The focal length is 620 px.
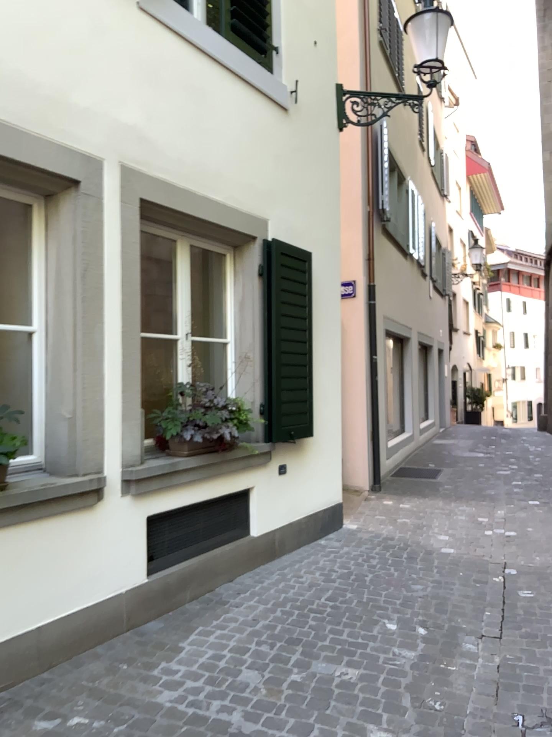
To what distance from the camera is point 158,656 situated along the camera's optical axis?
3.09 m

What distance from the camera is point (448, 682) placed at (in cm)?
295

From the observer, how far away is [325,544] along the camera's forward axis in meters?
4.97

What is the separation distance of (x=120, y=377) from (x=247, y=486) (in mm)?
1448

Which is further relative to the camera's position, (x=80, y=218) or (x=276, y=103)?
(x=276, y=103)

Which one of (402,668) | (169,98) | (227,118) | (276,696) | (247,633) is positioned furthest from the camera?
(227,118)

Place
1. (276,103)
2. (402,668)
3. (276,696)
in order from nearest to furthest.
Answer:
1. (276,696)
2. (402,668)
3. (276,103)

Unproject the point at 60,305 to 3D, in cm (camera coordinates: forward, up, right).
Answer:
(319, 32, -112)

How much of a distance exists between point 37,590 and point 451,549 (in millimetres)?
3257

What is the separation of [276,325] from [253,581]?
1.81m

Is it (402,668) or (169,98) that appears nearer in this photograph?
(402,668)

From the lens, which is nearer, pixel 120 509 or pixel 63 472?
pixel 63 472

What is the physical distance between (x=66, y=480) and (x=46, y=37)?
7.12ft

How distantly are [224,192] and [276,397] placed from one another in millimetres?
1502

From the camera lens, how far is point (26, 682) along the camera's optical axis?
283 centimetres

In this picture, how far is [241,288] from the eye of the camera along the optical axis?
460 centimetres

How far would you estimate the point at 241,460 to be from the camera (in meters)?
4.22

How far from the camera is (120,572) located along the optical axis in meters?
3.40

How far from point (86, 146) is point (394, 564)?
346 centimetres

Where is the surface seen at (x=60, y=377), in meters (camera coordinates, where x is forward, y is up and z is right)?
(3.19, -0.06, -1.12)

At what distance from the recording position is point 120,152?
11.2 feet

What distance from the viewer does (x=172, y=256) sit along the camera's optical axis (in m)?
4.07

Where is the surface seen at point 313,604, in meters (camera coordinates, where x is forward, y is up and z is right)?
(3.80, -1.46, 0.22)
